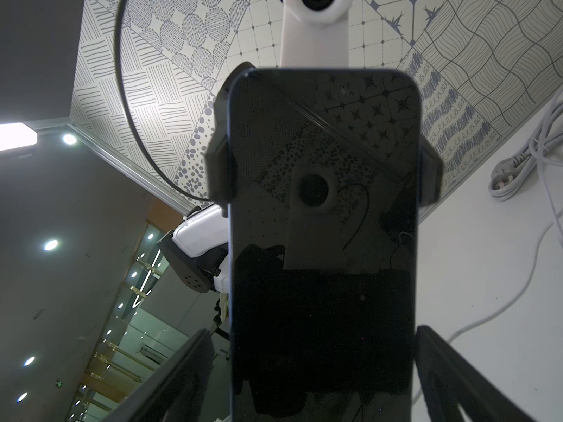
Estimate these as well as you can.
**How far left/right must the TCP travel to sit in line with the phone at (327,178) in cm? Return JSON. Positive means right.**
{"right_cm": 0.5}

**Report the distance the phone at (327,178) lies ahead of the fingertips along the gripper's heading. In cm, please. Return JSON.**
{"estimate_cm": 1.9}

